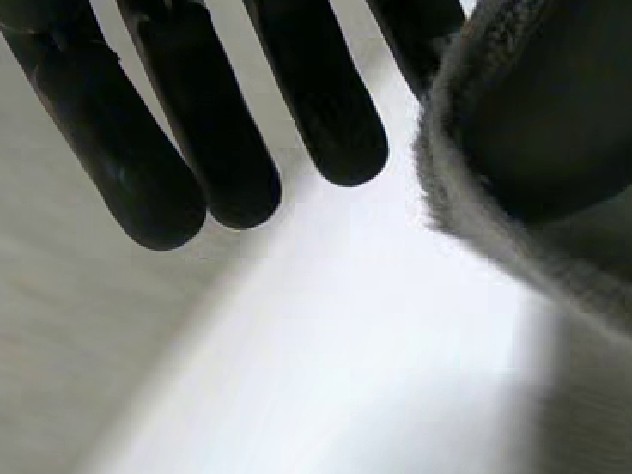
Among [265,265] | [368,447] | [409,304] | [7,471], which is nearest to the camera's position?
[368,447]

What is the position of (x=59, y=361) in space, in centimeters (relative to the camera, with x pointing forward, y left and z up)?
(58.5, 21.8, -10.6)

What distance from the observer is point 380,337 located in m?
0.424

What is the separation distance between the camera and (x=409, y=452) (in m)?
0.331

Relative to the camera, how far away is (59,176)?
59.5 cm

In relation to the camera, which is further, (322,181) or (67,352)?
(322,181)

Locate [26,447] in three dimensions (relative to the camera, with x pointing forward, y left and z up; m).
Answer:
(0.568, 0.239, -0.174)

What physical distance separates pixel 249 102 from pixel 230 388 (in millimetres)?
301

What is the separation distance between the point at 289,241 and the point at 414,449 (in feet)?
1.149

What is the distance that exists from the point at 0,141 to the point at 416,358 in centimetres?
40.2

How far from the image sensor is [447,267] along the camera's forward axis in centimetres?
42.7

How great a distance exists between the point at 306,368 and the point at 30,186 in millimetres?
296

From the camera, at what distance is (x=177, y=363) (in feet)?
2.072

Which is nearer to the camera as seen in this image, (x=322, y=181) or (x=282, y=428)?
(x=282, y=428)

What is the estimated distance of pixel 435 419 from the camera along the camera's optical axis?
33.4 centimetres

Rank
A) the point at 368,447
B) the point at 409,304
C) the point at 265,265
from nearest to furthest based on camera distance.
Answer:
the point at 368,447 < the point at 409,304 < the point at 265,265

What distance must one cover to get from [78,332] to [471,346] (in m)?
0.377

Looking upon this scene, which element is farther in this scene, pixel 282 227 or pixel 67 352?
pixel 282 227

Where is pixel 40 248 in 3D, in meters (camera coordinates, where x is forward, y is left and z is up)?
(0.585, 0.233, -0.010)

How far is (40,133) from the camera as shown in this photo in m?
0.591

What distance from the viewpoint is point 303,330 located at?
0.508m

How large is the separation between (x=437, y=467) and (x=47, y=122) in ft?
1.489

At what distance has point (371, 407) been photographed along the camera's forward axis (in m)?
0.382
